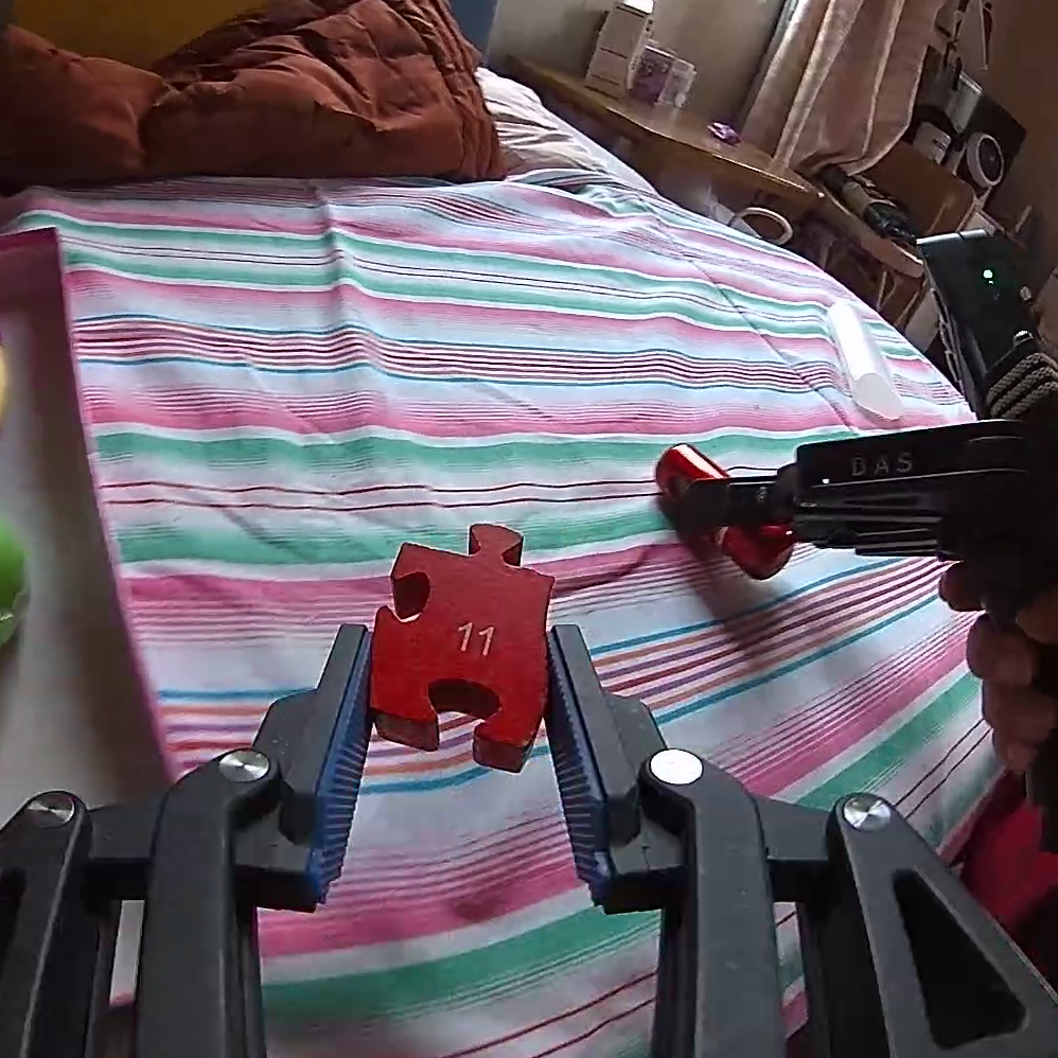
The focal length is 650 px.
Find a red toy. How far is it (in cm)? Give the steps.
Position in the image: (462, 638)
Endpoints: (373, 641), (545, 650)
Span in pixels = √((545 - 373)² + (650 - 641)²) = 172 px
Actual span ≈ 3.1 cm
Depth = focal length × actual span / span in pixels = 650 × 3.1 / 172 = 11.7 cm
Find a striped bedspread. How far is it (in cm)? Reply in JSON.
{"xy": [321, 375], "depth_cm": 27.6}
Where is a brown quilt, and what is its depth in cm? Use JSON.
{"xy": [351, 74], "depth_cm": 46.7}
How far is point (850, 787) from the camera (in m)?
0.188
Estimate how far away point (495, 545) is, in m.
0.134
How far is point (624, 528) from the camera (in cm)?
26.0
